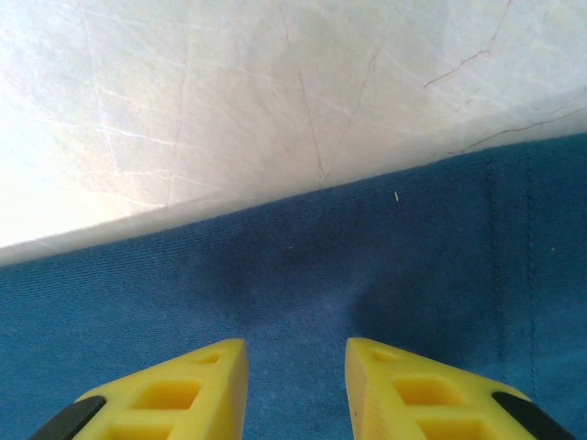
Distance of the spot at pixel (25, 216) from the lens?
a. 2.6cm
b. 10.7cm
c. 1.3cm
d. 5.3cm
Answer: b.
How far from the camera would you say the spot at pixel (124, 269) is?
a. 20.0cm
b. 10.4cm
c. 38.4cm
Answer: b.
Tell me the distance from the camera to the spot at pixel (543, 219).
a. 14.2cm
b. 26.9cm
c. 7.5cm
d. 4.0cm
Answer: c.
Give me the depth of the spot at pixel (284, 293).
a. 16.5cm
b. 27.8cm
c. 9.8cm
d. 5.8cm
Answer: c.
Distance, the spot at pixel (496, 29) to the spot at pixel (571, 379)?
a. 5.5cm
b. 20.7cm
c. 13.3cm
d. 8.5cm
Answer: d.
